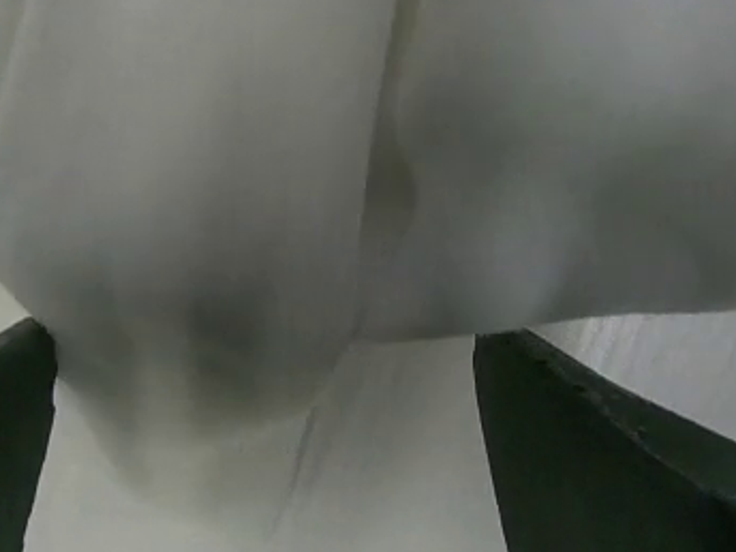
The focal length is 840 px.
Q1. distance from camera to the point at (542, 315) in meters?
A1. The distance from the camera to the point at (542, 315) is 0.144 metres.

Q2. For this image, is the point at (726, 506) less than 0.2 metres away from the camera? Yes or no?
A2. yes

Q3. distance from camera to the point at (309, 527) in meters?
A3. Measured from the camera, the point at (309, 527) is 0.181 metres away.

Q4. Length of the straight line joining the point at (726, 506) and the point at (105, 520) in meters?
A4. Straight-line distance, the point at (726, 506) to the point at (105, 520): 0.143 metres.

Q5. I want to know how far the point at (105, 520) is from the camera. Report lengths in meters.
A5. The point at (105, 520) has a depth from the camera of 0.182 metres.

